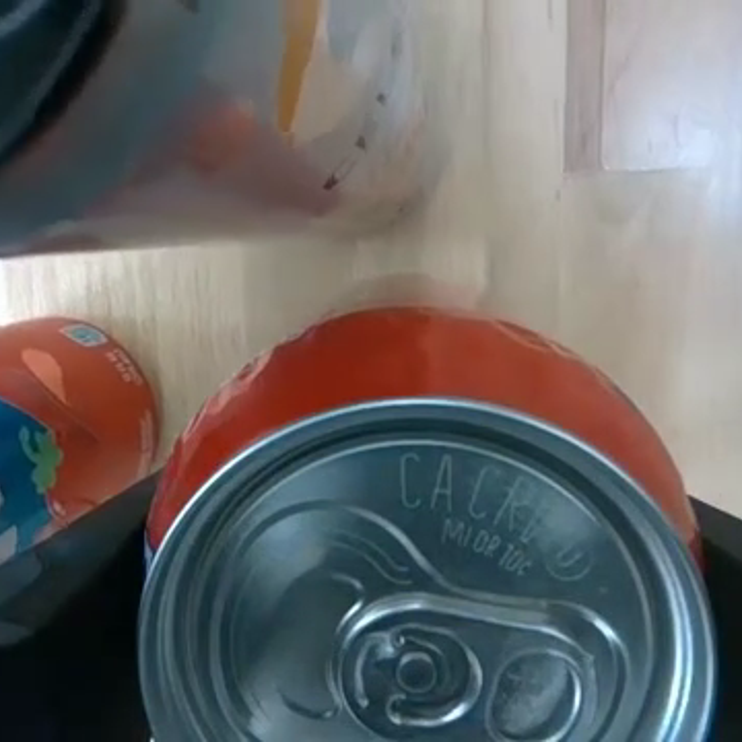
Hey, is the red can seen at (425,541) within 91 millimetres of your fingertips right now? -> yes
